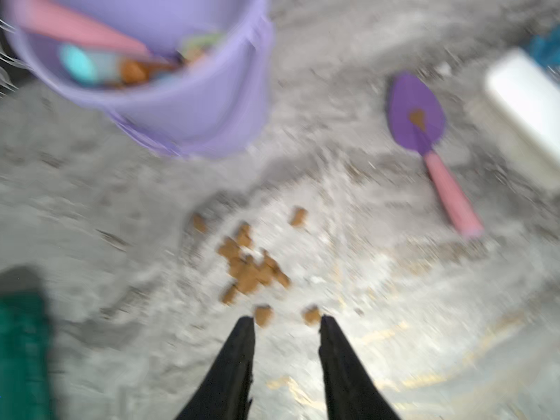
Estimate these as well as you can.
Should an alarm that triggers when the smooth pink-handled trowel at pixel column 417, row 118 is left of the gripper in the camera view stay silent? Yes.
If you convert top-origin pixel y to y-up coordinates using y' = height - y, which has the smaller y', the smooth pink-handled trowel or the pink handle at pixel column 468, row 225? The pink handle.
